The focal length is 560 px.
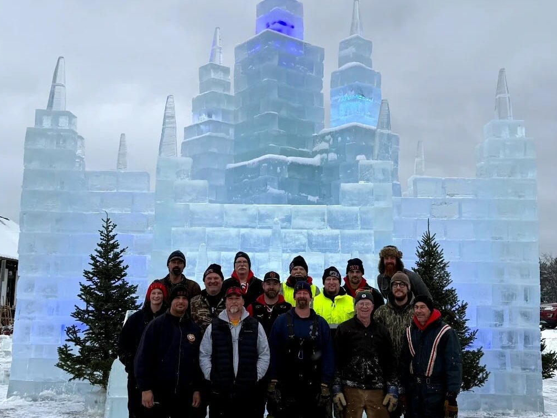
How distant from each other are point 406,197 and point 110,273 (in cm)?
587

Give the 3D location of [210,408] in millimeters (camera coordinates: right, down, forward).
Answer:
(-638, 1862, 5193)

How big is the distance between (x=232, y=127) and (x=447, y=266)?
6.60m

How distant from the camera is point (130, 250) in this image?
10.8 meters

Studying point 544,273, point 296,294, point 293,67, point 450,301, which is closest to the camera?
point 296,294

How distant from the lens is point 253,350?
199 inches

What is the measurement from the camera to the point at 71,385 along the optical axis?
10340mm

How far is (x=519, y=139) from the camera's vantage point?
35.3 feet

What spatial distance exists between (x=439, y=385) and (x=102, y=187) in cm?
802

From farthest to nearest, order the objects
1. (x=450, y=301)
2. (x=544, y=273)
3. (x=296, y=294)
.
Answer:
(x=544, y=273) > (x=450, y=301) > (x=296, y=294)

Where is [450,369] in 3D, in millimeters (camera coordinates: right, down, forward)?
(1508, 1406, 4866)

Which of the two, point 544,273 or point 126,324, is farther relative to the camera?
point 544,273

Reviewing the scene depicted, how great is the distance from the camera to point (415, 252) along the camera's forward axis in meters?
10.7

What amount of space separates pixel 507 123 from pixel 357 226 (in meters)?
3.65

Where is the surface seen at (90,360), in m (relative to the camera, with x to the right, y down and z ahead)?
(-3.22, 2.59, 9.55)

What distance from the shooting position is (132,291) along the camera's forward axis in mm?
9930

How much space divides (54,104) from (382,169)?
658 cm

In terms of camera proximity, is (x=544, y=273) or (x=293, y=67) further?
(x=544, y=273)

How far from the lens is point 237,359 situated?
16.5 feet

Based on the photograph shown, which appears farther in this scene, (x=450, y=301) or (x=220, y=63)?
(x=220, y=63)

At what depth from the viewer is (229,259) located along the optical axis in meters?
10.3

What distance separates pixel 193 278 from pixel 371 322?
5.28 meters

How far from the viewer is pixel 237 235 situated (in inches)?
408
